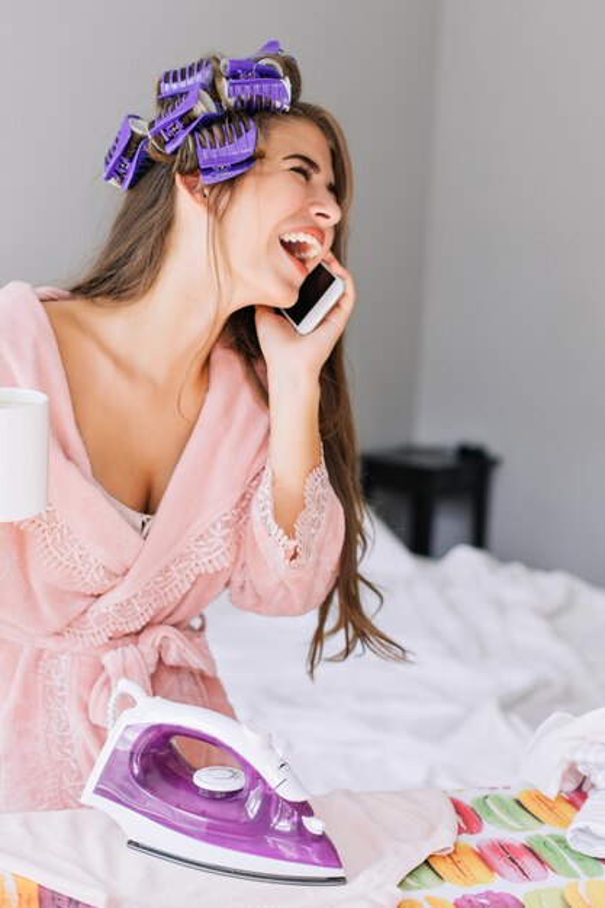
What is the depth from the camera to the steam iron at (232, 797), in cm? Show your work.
Edges: (86, 785), (346, 878)
Actual span across the line of sight ≈ 24.7 cm
Apparent span = √((346 − 86)² + (878 − 785)²) = 276 px
Focal length ≈ 1170 px
Distance = focal length × actual span ÷ apparent span = 1170 × 24.7 ÷ 276 = 104.7 cm
